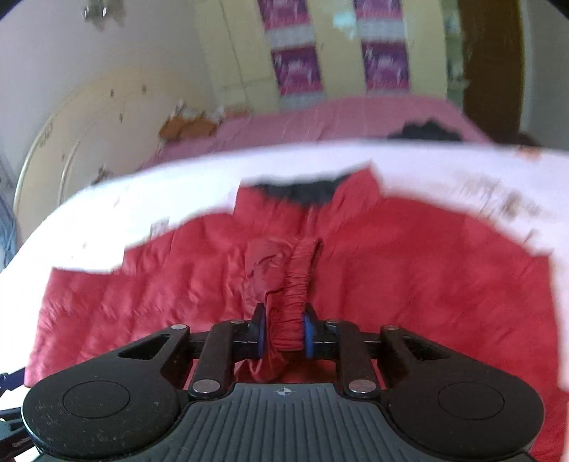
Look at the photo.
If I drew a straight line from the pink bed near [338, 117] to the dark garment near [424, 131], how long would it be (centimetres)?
59.1

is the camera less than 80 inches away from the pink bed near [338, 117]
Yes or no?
Yes.

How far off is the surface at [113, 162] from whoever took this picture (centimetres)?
110.4

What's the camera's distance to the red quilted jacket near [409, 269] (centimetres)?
19.9

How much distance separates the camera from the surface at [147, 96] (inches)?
49.8

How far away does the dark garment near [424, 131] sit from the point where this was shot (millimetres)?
794

